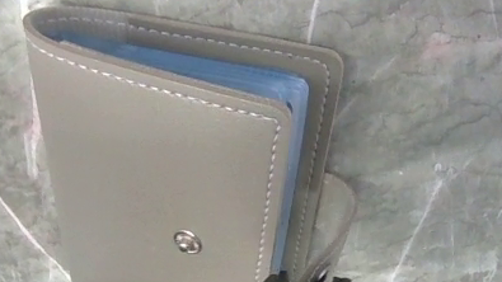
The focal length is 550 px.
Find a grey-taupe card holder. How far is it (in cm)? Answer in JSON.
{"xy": [197, 194], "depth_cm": 14.3}
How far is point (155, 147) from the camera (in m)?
0.136
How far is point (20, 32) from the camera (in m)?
0.149
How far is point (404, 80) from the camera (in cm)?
15.6
